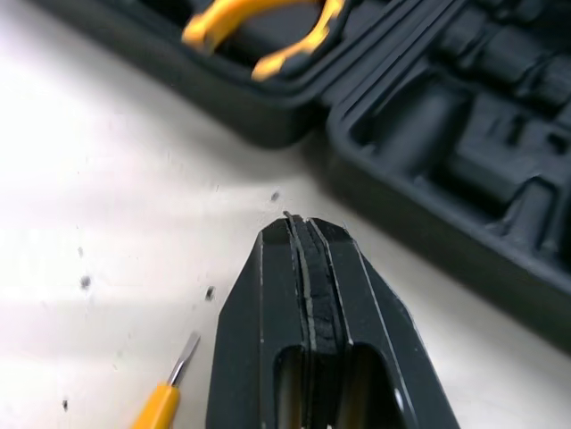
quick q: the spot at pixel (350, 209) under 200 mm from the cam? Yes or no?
yes

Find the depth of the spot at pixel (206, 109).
approximately 12.3 cm

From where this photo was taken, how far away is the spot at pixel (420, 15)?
approximately 13.3 cm

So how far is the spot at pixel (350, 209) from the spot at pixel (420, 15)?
approximately 8.3 cm

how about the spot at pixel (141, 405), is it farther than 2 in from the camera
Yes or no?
yes

